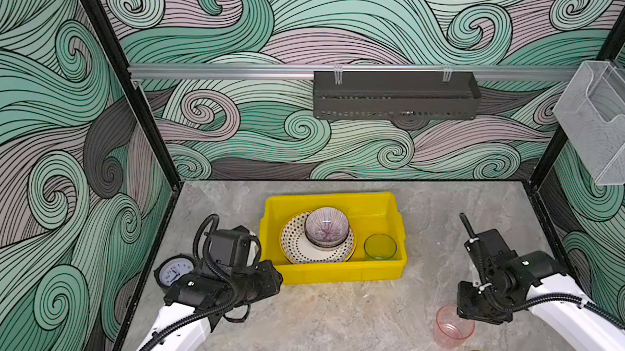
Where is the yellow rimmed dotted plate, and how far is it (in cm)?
(295, 246), 102.7 cm
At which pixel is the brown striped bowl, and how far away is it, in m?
(325, 227), 1.025 m
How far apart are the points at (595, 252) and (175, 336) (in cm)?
102.4
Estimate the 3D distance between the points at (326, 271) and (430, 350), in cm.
31.7
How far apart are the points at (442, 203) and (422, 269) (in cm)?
26.0
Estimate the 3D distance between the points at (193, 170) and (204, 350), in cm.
61.0
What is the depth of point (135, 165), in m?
1.05
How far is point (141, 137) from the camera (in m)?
1.08
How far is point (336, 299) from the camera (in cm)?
97.3
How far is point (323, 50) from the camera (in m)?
0.95
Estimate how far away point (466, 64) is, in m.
0.97
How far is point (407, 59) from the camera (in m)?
0.96
